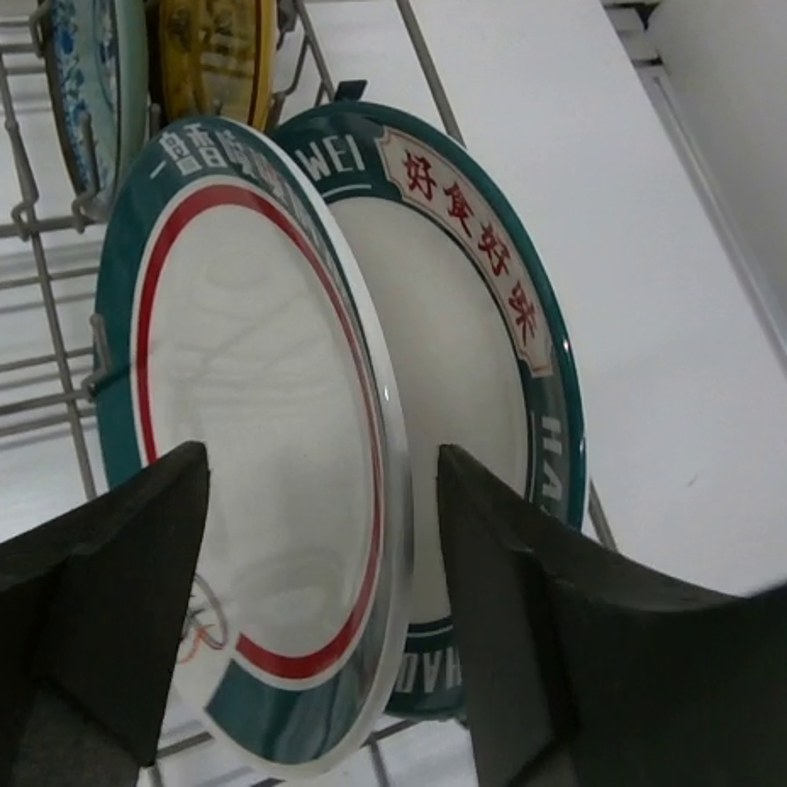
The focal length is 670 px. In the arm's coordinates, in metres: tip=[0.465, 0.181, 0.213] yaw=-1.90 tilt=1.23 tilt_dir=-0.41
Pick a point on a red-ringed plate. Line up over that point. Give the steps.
Red-ringed plate: at (248, 397)
Where the gripper would land: (290, 497)
Gap right in the image ≈ -0.013 m
Gap up in the image ≈ 0.032 m
Image right, in the arm's axes = (cos(yaw), sin(yaw)) = (cos(-1.90), sin(-1.90)) = (-0.323, -0.946)
Image up, in the arm's axes = (-sin(yaw), cos(yaw)) = (0.946, -0.323)
Move = gap right × image right + gap up × image up = -0.013 × (-0.323, -0.946) + 0.032 × (0.946, -0.323) = (0.034, 0.002) m
Goal = tip + move = (0.465, 0.181) + (0.034, 0.002) = (0.499, 0.183) m
Distance to move = √(0.034² + 0.002²) = 0.034 m
Lined up already (within 0.02 m)? 0.034 ≥ 0.02, so no
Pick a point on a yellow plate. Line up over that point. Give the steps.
Yellow plate: at (212, 39)
Where the gripper would land: (290, 497)
Gap right in the image ≈ -0.036 m
Gap up in the image ≈ 0.218 m
Image right, in the arm's axes = (cos(yaw), sin(yaw)) = (cos(-1.90), sin(-1.90)) = (-0.323, -0.946)
Image up, in the arm's axes = (-sin(yaw), cos(yaw)) = (0.946, -0.323)
Move = gap right × image right + gap up × image up = -0.036 × (-0.323, -0.946) + 0.218 × (0.946, -0.323) = (0.218, -0.036) m
Goal = tip + move = (0.465, 0.181) + (0.218, -0.036) = (0.683, 0.145) m
Distance to move = √(0.218² + (-0.036)²) = 0.221 m
Lined up already (within 0.02 m)? 0.221 ≥ 0.02, so no
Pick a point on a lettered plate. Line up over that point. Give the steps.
Lettered plate: at (468, 312)
Where the gripper would land: (290, 497)
Gap right in the image ≈ 0.044 m
Gap up in the image ≈ 0.047 m
Image right, in the arm's axes = (cos(yaw), sin(yaw)) = (cos(-1.90), sin(-1.90)) = (-0.323, -0.946)
Image up, in the arm's axes = (-sin(yaw), cos(yaw)) = (0.946, -0.323)
Move = gap right × image right + gap up × image up = 0.044 × (-0.323, -0.946) + 0.047 × (0.946, -0.323) = (0.030, -0.057) m
Goal = tip + move = (0.465, 0.181) + (0.030, -0.057) = (0.495, 0.124) m
Distance to move = √(0.030² + (-0.057)²) = 0.064 m
Lined up already (within 0.02 m)? 0.064 ≥ 0.02, so no
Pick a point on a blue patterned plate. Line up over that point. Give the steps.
Blue patterned plate: at (92, 56)
Where the gripper would land: (290, 497)
Gap right in the image ≈ -0.090 m
Gap up in the image ≈ 0.208 m
Image right, in the arm's axes = (cos(yaw), sin(yaw)) = (cos(-1.90), sin(-1.90)) = (-0.323, -0.946)
Image up, in the arm's axes = (-sin(yaw), cos(yaw)) = (0.946, -0.323)
Move = gap right × image right + gap up × image up = -0.090 × (-0.323, -0.946) + 0.208 × (0.946, -0.323) = (0.226, 0.018) m
Goal = tip + move = (0.465, 0.181) + (0.226, 0.018) = (0.691, 0.199) m
Distance to move = √(0.226² + 0.018²) = 0.227 m
Lined up already (within 0.02 m)? 0.227 ≥ 0.02, so no
